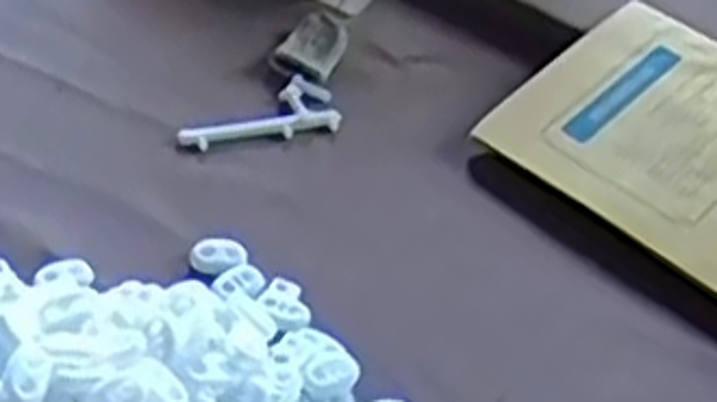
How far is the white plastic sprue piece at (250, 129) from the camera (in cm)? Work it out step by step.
Endpoints: (175, 135), (339, 112)
True size ≈ 7.5 cm
Apparent size = √((339 - 175)² + (135 - 112)²) = 166 px
Focal length ≈ 1300 px
Depth = focal length × true size / apparent size = 1300 × 7.5 / 166 = 58.7 cm
